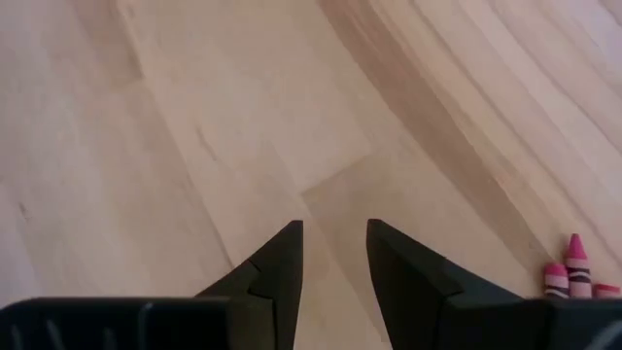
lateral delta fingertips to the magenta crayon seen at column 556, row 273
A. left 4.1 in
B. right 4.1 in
B.
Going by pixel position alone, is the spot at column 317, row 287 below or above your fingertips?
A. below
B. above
A.
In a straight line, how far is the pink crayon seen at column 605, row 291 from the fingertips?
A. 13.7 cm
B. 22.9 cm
A.
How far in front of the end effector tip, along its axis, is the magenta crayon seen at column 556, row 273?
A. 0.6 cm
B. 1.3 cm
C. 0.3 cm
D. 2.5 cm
D.
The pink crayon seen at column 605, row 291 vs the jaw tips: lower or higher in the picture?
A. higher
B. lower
B.
